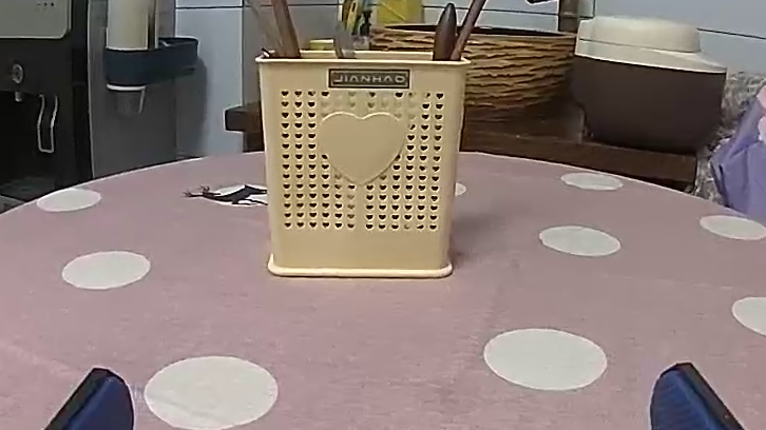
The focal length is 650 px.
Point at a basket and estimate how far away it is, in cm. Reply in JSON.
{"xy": [363, 137], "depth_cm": 43.1}
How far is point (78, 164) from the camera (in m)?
1.025
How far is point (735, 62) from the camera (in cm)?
121.8
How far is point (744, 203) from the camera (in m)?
0.808
